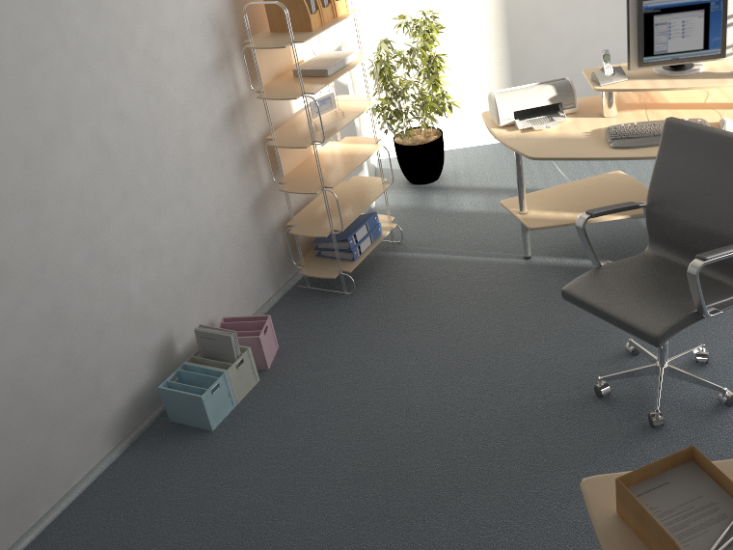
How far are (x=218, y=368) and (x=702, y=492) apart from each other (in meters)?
2.45

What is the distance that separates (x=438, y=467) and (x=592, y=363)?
2.94 feet

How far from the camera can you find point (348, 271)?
4.57 meters

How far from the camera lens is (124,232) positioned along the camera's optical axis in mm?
3696

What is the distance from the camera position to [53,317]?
343 centimetres

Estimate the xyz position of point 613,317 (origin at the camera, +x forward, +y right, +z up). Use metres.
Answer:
(3.14, 0.92, -0.16)

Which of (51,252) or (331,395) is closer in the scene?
(51,252)

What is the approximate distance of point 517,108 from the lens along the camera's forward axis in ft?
14.2

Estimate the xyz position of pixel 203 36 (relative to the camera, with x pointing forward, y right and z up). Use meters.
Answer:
(3.97, -0.75, 1.10)

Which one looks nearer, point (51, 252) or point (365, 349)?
point (51, 252)

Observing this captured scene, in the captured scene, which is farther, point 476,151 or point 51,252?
point 476,151

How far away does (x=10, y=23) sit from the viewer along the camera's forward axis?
310 centimetres

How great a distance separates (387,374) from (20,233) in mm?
1667

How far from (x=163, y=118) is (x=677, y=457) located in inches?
105

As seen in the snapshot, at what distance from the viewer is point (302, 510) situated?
3.31 metres

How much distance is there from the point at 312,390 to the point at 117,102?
151cm

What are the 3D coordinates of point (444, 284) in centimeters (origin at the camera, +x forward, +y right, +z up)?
(455, 42, -5)

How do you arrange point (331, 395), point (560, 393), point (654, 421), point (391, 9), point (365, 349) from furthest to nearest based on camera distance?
point (391, 9) → point (365, 349) → point (331, 395) → point (560, 393) → point (654, 421)

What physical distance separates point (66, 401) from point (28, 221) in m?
0.76

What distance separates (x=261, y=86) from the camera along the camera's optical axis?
4292 mm

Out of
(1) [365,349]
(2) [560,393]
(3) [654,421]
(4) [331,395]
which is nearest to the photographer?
(3) [654,421]

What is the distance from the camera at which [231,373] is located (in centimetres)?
390

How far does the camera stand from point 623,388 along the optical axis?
11.8 ft
